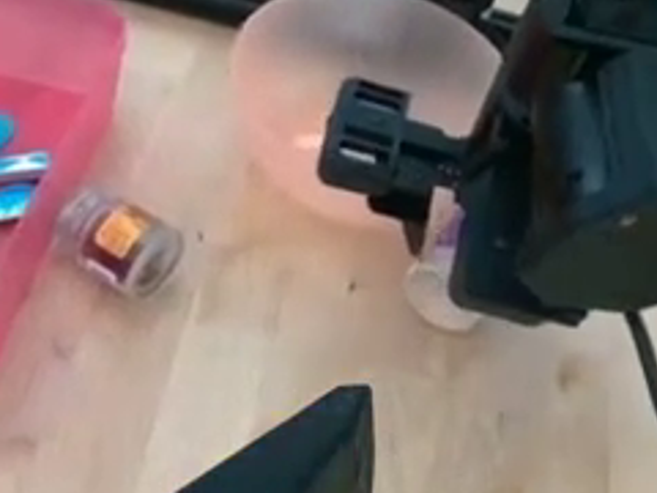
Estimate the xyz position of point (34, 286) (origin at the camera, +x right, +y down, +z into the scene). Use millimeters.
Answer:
(-146, 20, 479)

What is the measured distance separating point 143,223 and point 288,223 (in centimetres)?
9.5

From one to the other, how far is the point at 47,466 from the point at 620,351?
311mm

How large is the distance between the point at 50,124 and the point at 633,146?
383 mm

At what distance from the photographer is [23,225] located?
43.9 cm

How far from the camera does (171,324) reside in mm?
478

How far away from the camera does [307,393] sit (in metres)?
0.465

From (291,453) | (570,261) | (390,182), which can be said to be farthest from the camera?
(390,182)

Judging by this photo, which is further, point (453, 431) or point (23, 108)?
point (23, 108)

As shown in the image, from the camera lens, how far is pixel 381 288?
1.674ft

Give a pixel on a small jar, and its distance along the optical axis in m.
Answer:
[121, 242], 0.459 m

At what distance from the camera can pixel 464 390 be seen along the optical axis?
0.477 meters

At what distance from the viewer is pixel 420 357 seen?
1.596ft

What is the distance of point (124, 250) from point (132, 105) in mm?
141

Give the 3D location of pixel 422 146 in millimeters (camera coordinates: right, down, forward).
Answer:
(43, -44, 395)

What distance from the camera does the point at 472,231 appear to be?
35.4cm

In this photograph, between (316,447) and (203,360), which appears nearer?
(316,447)

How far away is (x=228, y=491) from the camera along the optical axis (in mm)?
78
